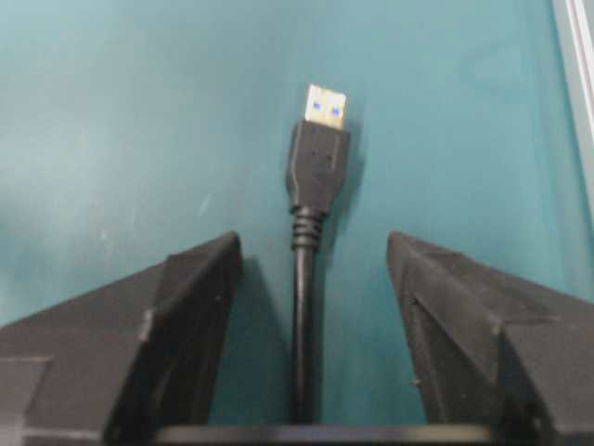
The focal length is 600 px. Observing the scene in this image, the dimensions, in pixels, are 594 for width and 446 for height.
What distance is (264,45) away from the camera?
0.18m

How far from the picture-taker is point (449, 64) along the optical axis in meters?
0.18

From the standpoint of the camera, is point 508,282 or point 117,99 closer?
point 508,282

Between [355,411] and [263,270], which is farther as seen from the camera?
[263,270]

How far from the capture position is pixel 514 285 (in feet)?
0.33

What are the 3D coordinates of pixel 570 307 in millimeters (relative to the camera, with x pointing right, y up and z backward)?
(41, -11, -88)

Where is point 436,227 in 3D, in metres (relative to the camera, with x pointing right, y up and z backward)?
(0.038, 0.001, -0.160)

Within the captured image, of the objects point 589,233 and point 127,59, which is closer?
point 589,233

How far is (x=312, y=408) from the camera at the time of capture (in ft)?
0.51

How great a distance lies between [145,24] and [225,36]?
0.083 feet

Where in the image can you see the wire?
[304,307]

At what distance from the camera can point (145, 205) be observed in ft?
0.53

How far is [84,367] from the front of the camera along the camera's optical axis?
7.1 cm

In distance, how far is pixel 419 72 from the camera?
179mm

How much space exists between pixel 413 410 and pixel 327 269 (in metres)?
0.04

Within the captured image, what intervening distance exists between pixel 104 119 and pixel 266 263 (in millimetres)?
64

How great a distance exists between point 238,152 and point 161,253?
3.5cm

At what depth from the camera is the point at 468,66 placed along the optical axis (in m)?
0.18
